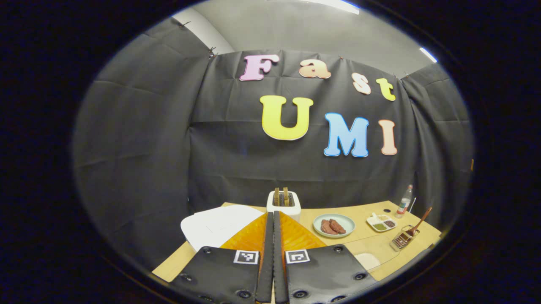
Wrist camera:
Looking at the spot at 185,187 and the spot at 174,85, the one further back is the spot at 185,187.
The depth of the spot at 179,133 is 80.6 centimeters.
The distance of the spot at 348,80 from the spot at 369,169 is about 81.7 centimeters.
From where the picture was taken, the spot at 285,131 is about 84.2 centimeters away.
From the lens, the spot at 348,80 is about 81.5 centimeters away.
